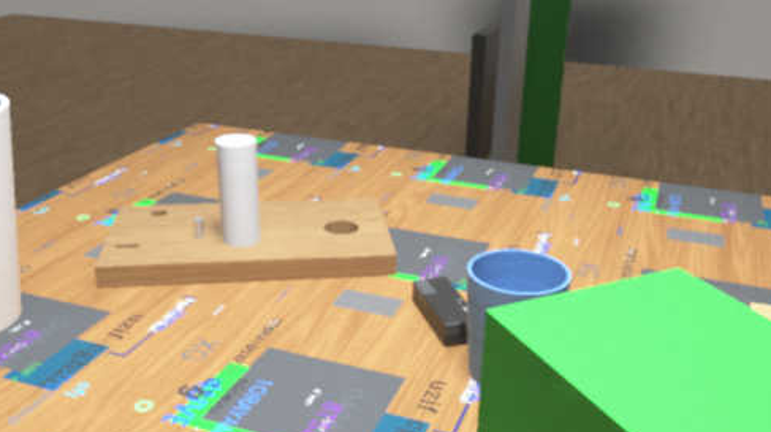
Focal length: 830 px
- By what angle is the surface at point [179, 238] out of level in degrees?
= 0
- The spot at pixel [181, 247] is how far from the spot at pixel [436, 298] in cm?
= 15.8
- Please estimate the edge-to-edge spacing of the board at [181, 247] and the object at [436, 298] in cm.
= 3.3
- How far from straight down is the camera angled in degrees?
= 68
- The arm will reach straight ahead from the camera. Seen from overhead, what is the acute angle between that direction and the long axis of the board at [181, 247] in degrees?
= 82
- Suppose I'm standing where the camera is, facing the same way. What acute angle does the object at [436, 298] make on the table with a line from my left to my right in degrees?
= 73
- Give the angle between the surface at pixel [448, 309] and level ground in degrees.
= 1
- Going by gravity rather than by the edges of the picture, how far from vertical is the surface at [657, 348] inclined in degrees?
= 90
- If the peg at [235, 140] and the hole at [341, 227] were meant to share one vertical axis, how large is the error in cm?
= 6.3
